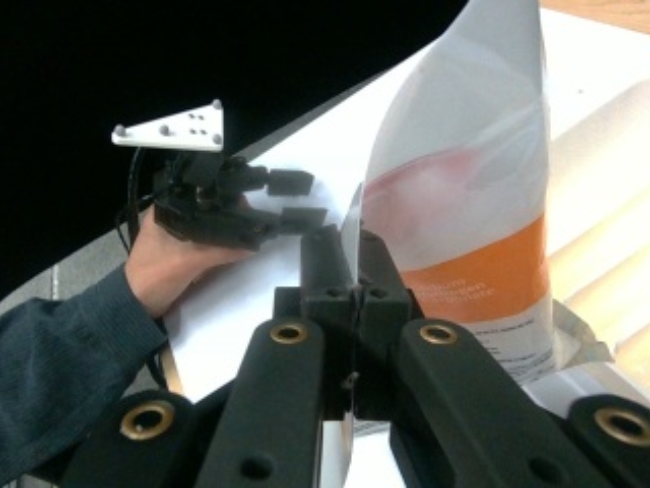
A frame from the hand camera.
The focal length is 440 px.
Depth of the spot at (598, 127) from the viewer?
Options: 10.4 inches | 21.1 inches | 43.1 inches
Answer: 10.4 inches
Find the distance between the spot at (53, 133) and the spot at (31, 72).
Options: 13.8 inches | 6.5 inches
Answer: 6.5 inches
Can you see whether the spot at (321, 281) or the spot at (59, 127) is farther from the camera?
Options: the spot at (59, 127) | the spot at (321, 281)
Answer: the spot at (59, 127)
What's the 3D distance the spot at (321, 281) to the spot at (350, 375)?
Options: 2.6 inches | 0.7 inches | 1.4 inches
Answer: 0.7 inches
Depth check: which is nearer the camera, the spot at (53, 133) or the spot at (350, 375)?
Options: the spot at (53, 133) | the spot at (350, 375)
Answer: the spot at (350, 375)
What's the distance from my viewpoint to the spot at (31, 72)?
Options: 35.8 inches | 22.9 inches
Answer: 35.8 inches
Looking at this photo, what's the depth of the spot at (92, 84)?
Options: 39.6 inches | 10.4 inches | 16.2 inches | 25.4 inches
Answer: 39.6 inches
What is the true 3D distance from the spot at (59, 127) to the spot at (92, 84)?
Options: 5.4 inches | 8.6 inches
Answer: 5.4 inches
